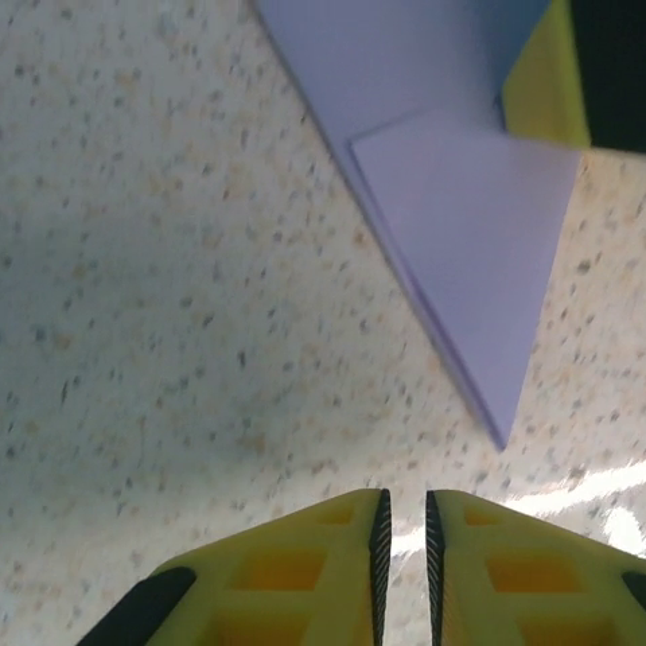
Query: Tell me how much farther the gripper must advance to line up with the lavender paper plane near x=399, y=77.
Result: 10.0 cm
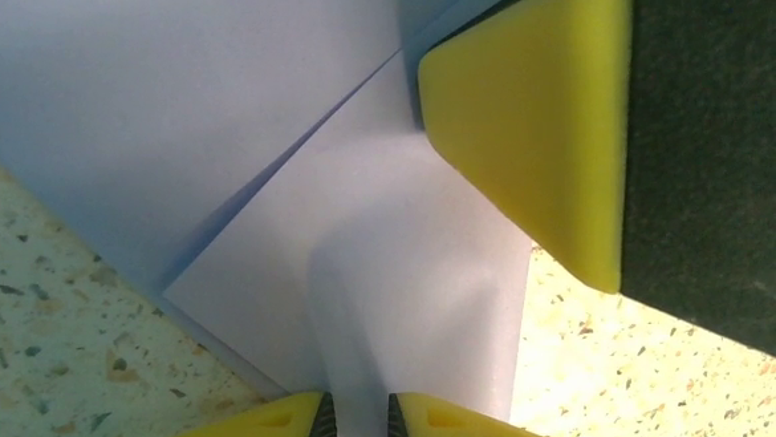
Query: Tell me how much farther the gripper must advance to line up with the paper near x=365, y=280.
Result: 0.8 cm
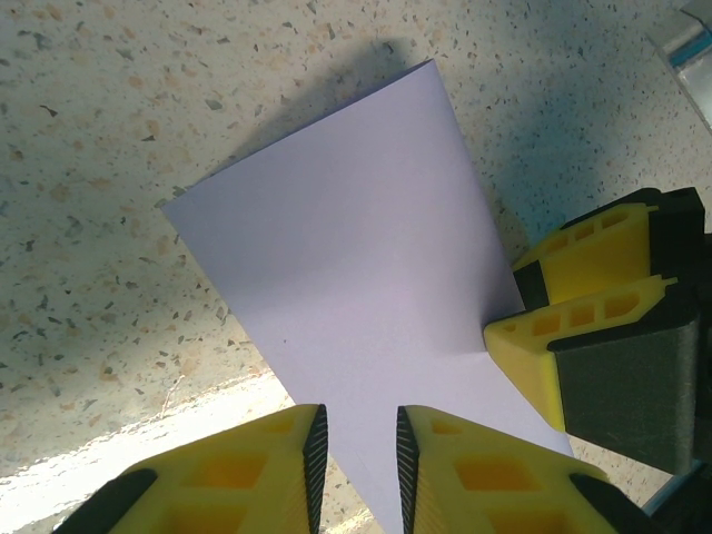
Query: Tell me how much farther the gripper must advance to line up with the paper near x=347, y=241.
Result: 6.2 cm
